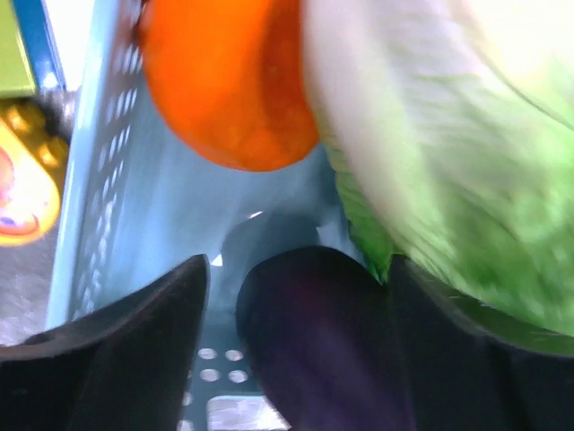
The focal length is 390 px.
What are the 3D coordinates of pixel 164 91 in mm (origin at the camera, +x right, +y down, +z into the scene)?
(-39, -39, 124)

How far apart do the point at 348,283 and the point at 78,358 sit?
0.119 metres

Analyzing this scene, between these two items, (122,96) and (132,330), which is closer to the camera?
(132,330)

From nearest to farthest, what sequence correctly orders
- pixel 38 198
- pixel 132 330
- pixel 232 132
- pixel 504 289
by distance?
pixel 132 330 < pixel 504 289 < pixel 232 132 < pixel 38 198

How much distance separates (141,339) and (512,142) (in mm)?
103

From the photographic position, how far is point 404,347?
0.417 feet

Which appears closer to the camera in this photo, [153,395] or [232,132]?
[153,395]

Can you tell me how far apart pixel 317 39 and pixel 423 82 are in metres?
0.031

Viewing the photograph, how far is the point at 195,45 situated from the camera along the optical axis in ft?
0.377

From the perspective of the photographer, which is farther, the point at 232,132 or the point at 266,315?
the point at 266,315

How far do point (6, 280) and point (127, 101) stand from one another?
0.114m

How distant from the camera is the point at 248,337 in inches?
6.83

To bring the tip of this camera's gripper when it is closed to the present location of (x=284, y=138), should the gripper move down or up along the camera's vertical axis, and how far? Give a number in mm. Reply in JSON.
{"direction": "up", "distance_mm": 47}

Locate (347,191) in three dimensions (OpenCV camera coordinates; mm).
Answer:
(22, -8, 138)

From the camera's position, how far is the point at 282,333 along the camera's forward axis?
157 mm

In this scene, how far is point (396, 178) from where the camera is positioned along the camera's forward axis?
10.9 cm

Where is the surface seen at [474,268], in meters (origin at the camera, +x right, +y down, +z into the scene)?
(0.056, 0.016, 0.113)

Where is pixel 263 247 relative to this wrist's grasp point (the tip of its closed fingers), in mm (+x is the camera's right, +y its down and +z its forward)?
(-18, -1, 74)

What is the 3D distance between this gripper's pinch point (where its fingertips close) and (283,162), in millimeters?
40

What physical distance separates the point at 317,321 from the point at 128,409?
0.271 ft

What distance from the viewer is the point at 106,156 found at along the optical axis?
0.414 feet

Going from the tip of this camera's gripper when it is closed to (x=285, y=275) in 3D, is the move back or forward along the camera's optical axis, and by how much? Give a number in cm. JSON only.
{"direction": "forward", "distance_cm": 2.7}

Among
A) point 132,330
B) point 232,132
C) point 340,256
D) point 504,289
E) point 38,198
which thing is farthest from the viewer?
point 340,256

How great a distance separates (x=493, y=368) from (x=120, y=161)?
0.155 meters

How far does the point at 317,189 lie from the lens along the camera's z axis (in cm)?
21.9

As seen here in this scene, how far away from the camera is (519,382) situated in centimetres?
6.0

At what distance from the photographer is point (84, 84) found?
0.326ft
